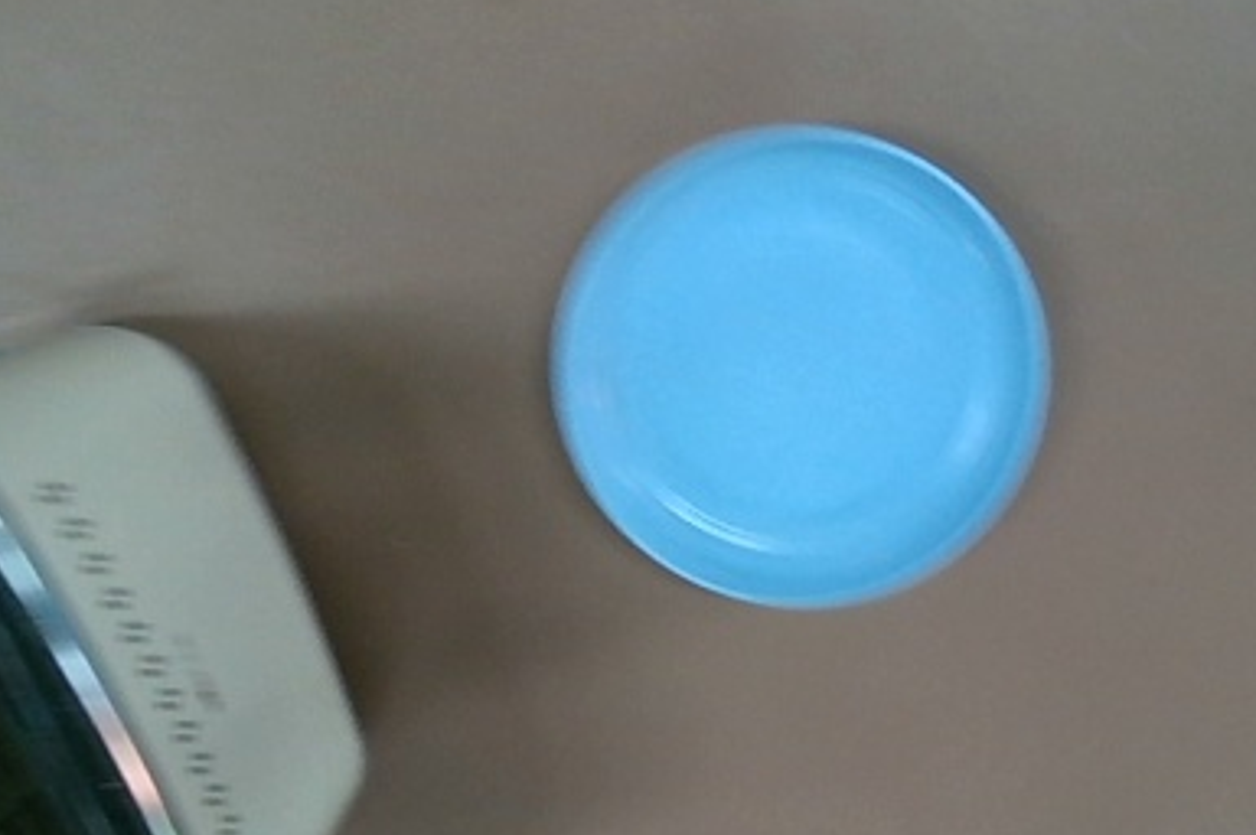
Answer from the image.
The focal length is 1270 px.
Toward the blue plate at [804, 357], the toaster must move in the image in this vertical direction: up.
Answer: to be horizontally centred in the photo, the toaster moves right.
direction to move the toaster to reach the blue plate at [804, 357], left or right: right
